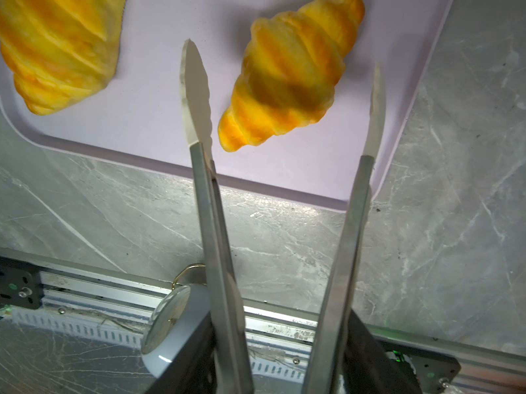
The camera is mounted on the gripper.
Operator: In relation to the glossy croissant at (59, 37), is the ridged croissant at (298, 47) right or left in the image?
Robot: right
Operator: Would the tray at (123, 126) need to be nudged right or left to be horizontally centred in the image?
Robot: right
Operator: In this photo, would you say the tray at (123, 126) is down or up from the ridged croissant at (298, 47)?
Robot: down
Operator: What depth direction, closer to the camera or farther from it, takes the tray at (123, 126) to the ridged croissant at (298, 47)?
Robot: closer
